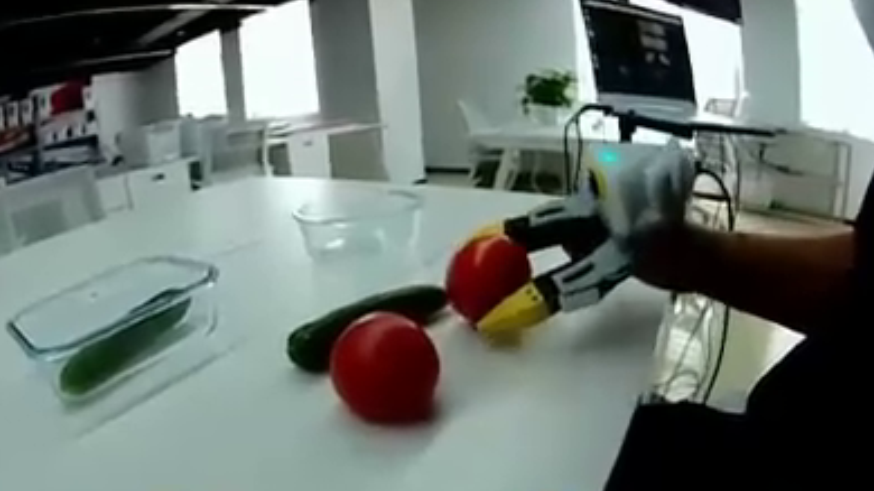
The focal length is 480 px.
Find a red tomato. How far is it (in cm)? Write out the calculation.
Location: (382, 357)
Opposite edges: (384, 312), (384, 422)
Size in pixels = 422 − 312 = 110 px
Physical size ≈ 6.9 cm
Depth = focal length × physical size ÷ size in pixels = 480 × 6.9 ÷ 110 = 30.1 cm
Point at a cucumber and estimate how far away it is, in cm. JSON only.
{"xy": [128, 346], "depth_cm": 33.7}
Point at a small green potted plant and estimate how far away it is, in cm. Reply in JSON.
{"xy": [547, 99], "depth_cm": 269.9}
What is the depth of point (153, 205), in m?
1.123
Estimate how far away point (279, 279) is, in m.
0.549
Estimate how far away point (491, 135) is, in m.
2.400
